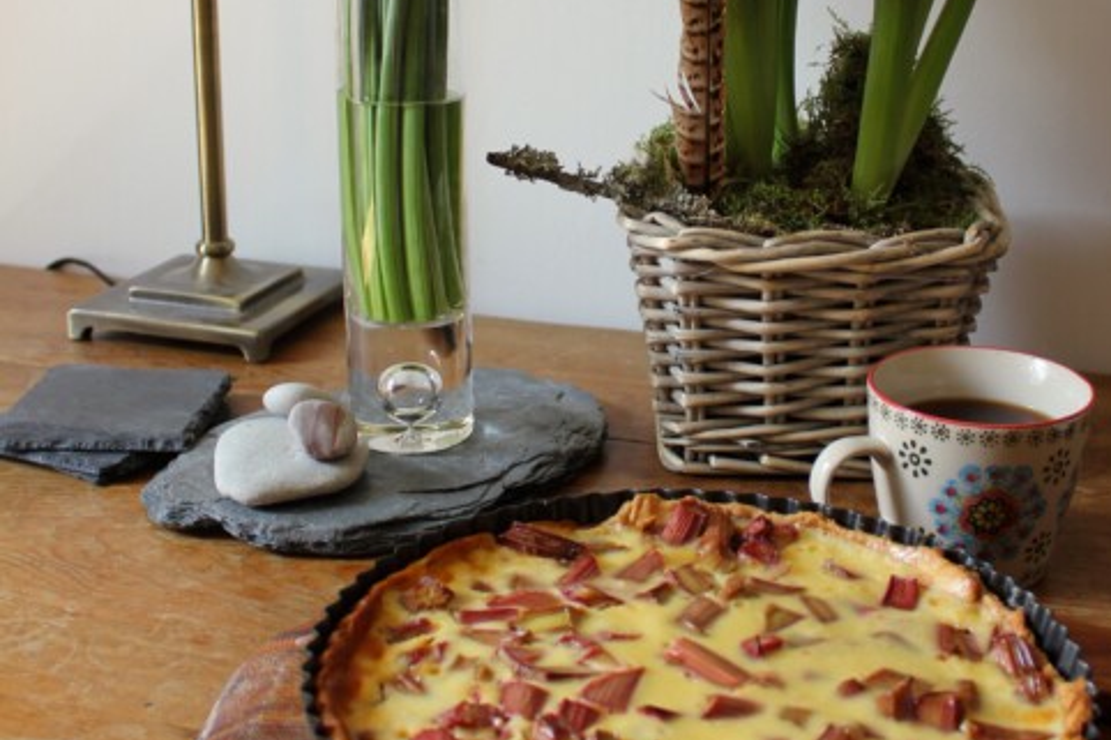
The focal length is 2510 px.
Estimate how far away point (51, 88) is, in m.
1.312
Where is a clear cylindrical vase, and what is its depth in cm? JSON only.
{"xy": [404, 197], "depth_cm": 103.4}
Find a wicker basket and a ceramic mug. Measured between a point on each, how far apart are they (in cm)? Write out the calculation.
Wicker basket: at (791, 328), depth ≈ 101.0 cm
Ceramic mug: at (971, 450), depth ≈ 93.3 cm
Gap in the image plane ≈ 7.6 cm
Depth gap = 101.0 − 93.3 = 7.7 cm
Straight-line distance = √(gap in the image plane² + depth gap²) = √(7.6² + 7.7²) = 10.8 cm
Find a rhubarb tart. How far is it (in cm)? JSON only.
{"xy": [699, 734], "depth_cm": 82.4}
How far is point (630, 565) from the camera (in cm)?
91.8
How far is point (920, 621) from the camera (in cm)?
88.1
